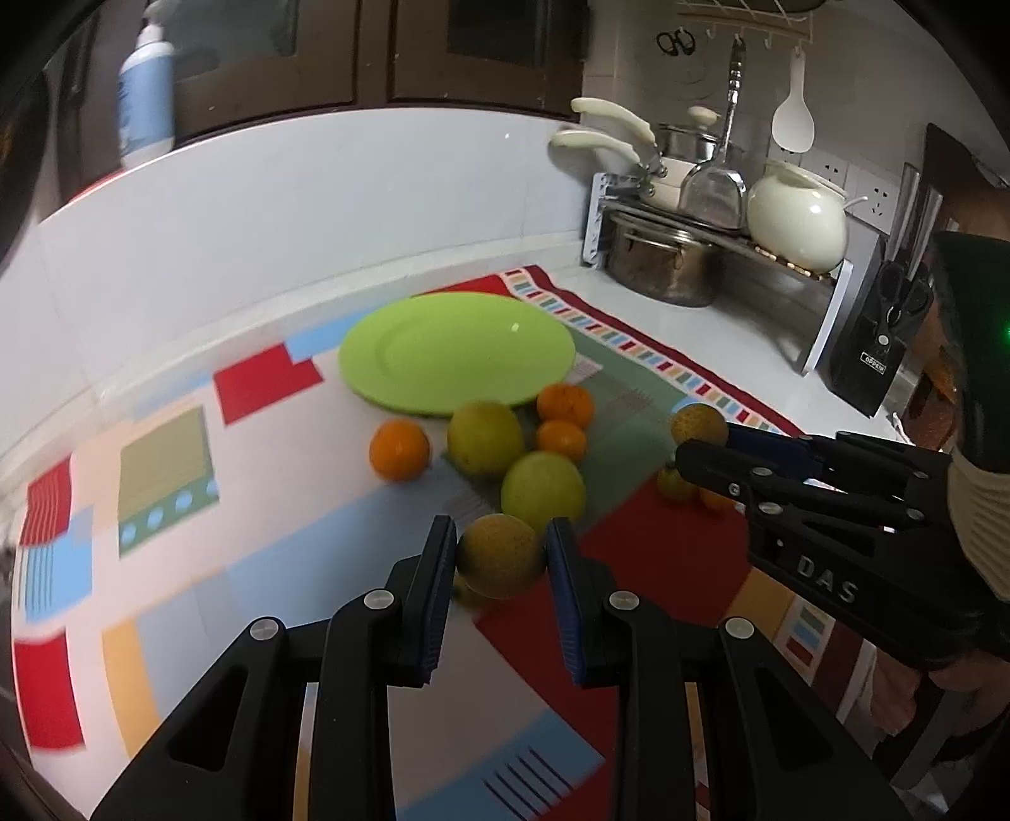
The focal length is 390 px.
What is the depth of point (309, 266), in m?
0.351
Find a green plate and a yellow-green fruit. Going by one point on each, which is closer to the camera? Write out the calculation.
Green plate: pixel (429, 354), depth ≈ 36.0 cm
Yellow-green fruit: pixel (499, 557), depth ≈ 10.7 cm
Compare the depths: 10.7 < 36.0
Closer: yellow-green fruit
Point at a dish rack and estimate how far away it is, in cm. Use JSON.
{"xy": [611, 189], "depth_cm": 51.8}
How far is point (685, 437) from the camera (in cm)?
16.3
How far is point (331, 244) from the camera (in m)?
0.354
